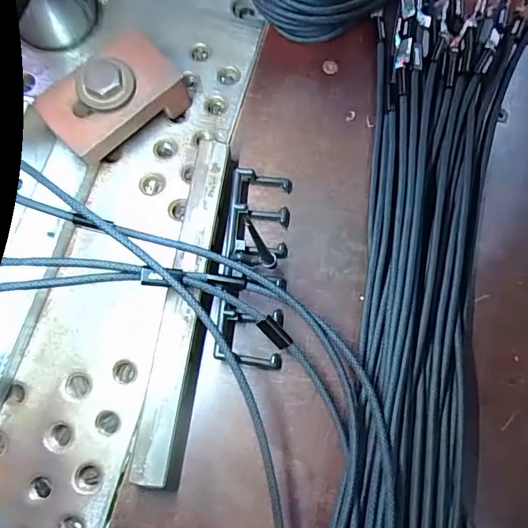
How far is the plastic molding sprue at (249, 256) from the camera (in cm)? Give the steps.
Endpoints: (253, 169), (241, 363)
Actual span ≈ 10.7 cm
Apparent span = √((253 − 241)² + (363 − 169)²) = 194 px
Focal length ≈ 430 px
Distance = focal length × actual span ÷ apparent span = 430 × 10.7 ÷ 194 = 23.7 cm
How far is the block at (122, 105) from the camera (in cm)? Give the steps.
Endpoints: (62, 141), (170, 61)
Actual span ≈ 7.7 cm
Apparent span = √((170 − 62)² + (141 − 61)²) = 134 px
Distance = focal length × actual span ÷ apparent span = 430 × 7.7 ÷ 134 = 24.7 cm
